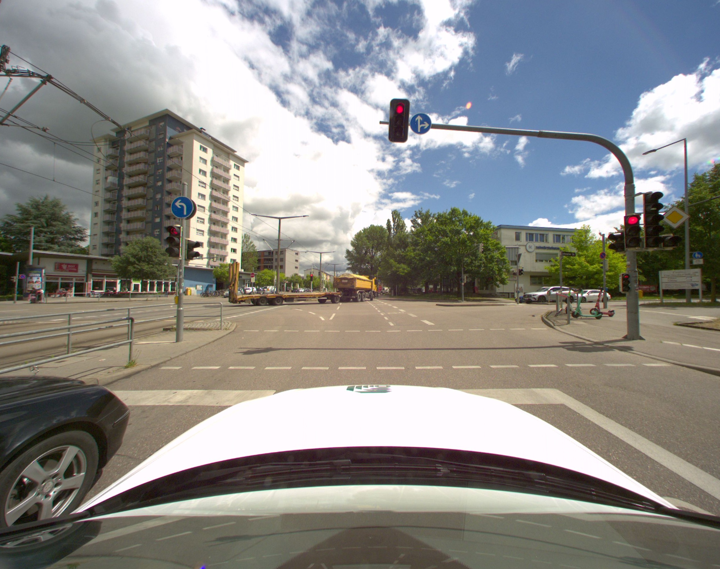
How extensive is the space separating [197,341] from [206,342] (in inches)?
11.7

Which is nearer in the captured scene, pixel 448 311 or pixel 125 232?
pixel 448 311

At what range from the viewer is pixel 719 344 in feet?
21.0

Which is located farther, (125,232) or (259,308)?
(125,232)

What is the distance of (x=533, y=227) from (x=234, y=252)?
6858 cm

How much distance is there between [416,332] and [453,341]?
1.57m

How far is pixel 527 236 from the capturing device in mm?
40084

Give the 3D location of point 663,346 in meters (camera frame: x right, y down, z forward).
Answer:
(6.59, 1.39, 5.95)

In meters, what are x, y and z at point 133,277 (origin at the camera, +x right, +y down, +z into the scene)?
(-34.11, -0.78, 39.70)

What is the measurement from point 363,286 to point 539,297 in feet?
56.4

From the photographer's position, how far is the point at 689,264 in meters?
16.3

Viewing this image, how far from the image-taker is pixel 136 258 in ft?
129

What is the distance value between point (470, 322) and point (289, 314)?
9192 mm

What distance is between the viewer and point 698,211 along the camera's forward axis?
1661 cm

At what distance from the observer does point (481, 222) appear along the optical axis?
108ft

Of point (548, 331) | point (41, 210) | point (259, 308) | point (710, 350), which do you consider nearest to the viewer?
point (710, 350)

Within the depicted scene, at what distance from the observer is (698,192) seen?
16.6m

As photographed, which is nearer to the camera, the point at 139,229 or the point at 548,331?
the point at 548,331

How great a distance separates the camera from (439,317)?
12.5 meters

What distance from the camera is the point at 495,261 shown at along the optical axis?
3921 cm

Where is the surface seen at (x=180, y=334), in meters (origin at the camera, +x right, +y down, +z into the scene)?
(-5.85, 1.61, 8.55)

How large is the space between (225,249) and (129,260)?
30407 millimetres

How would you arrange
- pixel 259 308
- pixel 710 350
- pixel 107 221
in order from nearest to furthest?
pixel 710 350 < pixel 259 308 < pixel 107 221
